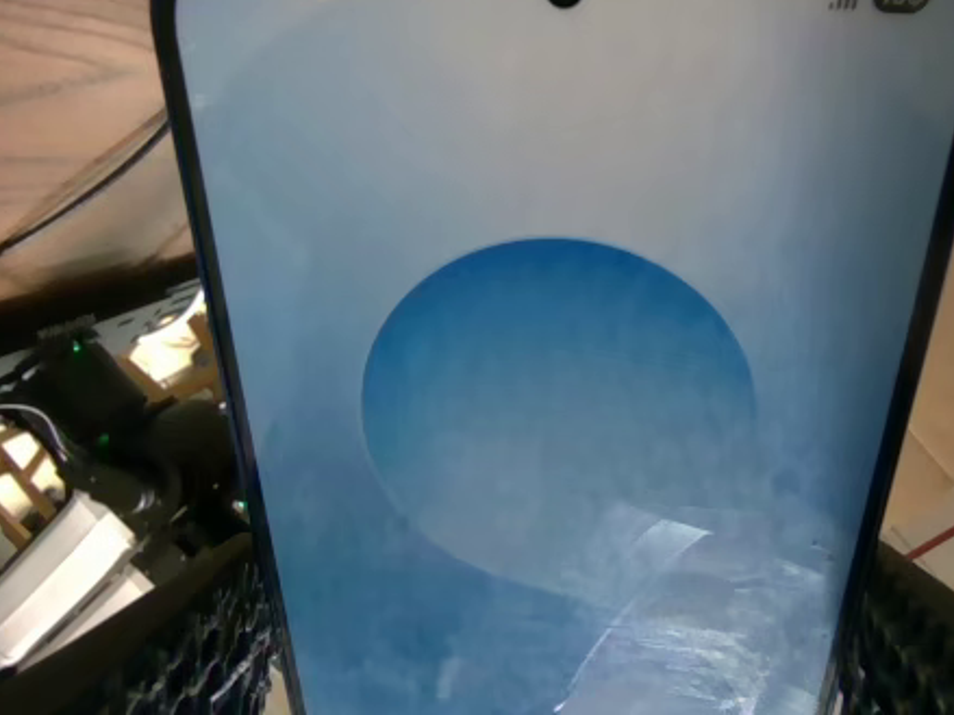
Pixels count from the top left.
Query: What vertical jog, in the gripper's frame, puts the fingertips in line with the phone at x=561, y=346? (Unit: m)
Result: 0.037 up
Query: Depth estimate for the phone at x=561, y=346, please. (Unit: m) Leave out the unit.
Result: 0.075
